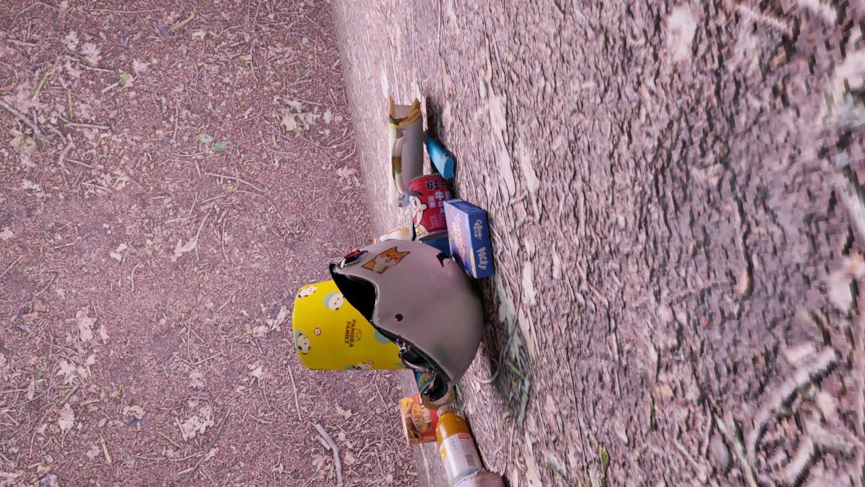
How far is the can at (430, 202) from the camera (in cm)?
96.0
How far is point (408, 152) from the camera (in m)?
0.991
